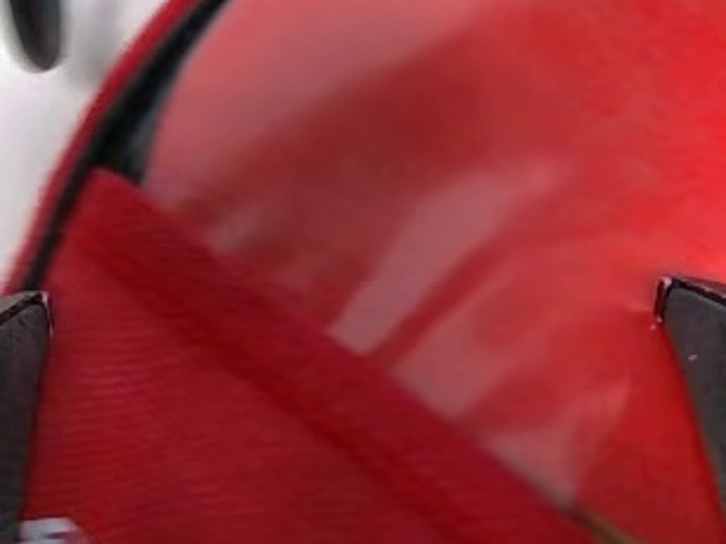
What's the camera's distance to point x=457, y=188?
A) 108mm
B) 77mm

A

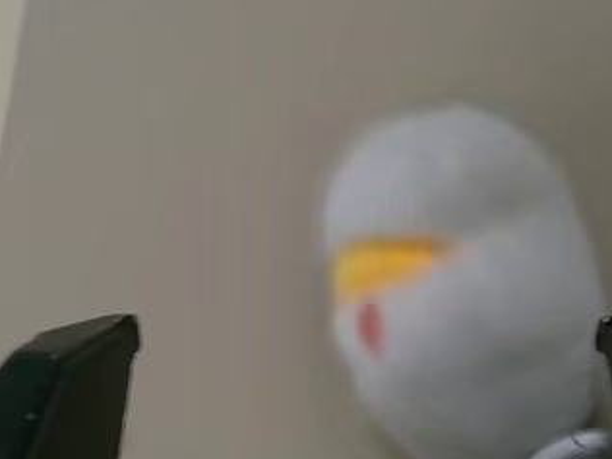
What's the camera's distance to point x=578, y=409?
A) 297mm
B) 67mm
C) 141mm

C

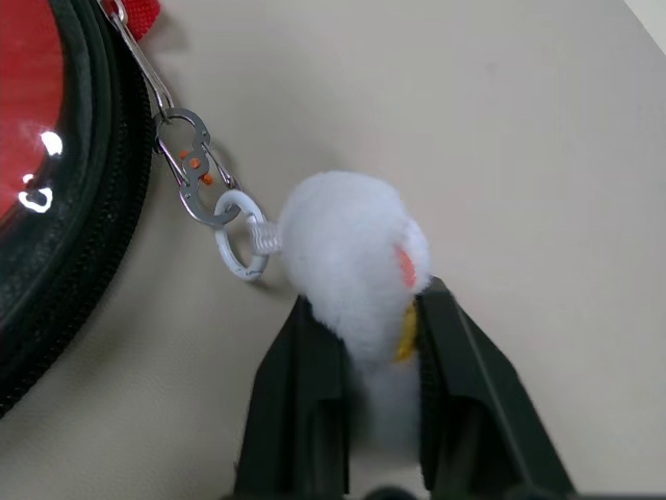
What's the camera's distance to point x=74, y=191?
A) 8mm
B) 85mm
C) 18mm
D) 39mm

B

